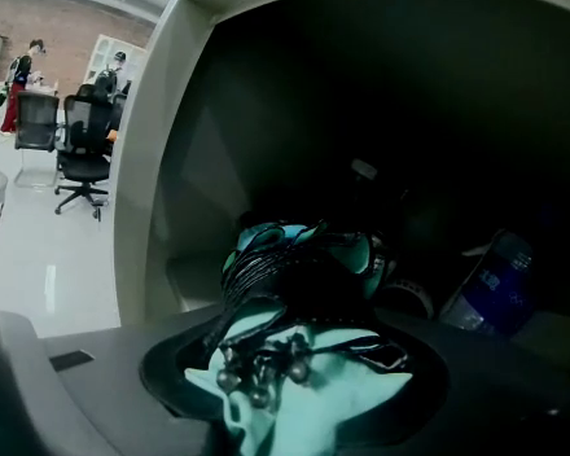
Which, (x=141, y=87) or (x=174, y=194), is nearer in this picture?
(x=141, y=87)

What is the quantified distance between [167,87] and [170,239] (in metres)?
0.140

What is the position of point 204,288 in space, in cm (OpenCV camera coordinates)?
(-8.0, 6.1, 18.8)

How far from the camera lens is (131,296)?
15.6 centimetres

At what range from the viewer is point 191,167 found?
15.6 cm

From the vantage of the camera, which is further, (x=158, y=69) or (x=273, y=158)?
(x=273, y=158)

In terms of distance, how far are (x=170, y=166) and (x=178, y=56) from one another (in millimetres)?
88

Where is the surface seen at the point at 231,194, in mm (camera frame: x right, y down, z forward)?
(-55, -33, 194)

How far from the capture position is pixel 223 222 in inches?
8.19

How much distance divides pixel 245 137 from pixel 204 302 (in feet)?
0.514

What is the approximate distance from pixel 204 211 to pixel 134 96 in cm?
12.1

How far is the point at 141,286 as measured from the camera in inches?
6.13

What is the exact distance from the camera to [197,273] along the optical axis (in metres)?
0.198

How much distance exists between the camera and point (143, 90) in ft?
0.260

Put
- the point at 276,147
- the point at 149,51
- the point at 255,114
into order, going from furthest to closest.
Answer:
the point at 276,147 > the point at 255,114 > the point at 149,51

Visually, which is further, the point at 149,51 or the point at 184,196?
the point at 184,196

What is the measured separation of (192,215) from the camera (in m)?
0.183

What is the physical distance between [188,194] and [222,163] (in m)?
0.042

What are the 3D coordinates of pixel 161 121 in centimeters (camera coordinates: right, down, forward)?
(-7.3, -6.0, 9.4)

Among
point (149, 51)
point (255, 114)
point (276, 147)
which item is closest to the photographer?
point (149, 51)

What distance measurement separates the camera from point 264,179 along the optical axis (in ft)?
0.676

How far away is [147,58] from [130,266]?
0.147 m

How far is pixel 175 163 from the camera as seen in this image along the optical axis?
0.482 feet
